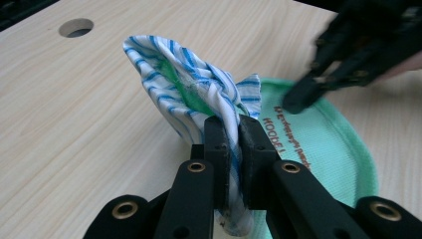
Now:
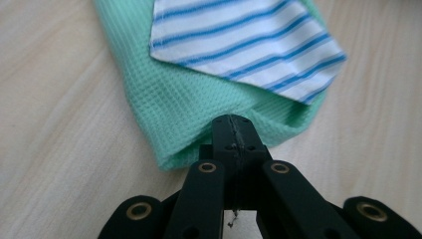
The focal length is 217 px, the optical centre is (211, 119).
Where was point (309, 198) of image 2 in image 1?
on the gripper
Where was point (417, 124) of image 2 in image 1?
out of view
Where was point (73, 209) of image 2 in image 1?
out of view
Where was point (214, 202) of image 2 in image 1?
on the gripper
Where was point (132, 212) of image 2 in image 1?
on the gripper
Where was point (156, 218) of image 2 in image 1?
on the gripper
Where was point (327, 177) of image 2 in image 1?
out of view
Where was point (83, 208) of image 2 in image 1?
out of view
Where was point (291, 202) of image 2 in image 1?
on the gripper
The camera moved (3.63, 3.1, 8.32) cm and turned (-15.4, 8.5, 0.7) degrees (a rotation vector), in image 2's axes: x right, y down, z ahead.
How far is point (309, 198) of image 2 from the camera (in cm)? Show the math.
In image 1: it moves with the camera, so can't triangulate
Estimated depth ≈ 5.6 cm
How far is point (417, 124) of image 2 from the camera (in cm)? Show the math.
In image 1: out of view, so can't triangulate
Estimated depth ≈ 14.4 cm
